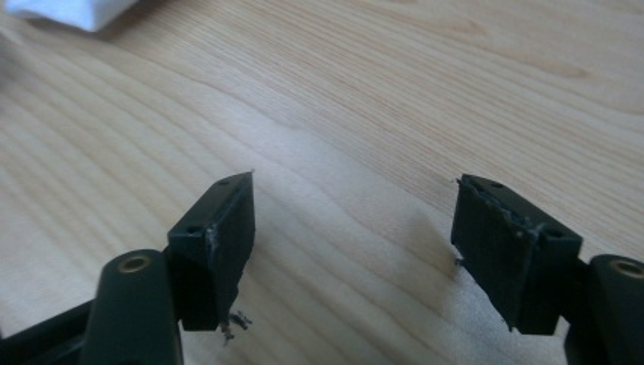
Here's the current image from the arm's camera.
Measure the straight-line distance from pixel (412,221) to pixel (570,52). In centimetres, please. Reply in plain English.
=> I get 11.7 centimeters.
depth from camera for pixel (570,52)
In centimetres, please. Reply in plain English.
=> 15.1 centimeters.
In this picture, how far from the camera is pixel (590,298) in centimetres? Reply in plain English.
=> Close to 5.9 centimeters.
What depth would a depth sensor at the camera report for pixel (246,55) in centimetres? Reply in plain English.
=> 14.6 centimeters, roughly.
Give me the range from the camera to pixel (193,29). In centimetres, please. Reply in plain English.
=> Around 15.2 centimeters.
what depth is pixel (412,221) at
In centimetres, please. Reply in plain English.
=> The camera is 11.4 centimeters from pixel (412,221).
